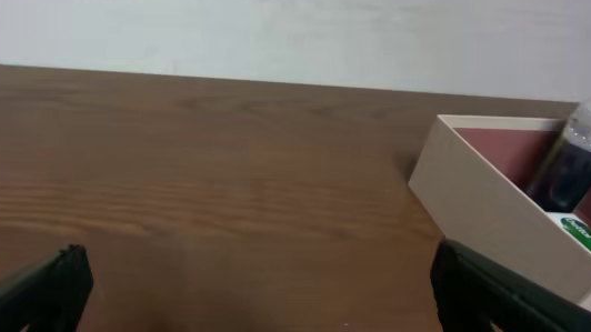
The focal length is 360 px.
The forward offset of the bottle from the gripper's fingertips along the gripper's pointing direction is 9.0 inches.
The side of the gripper that the bottle is on is the right.
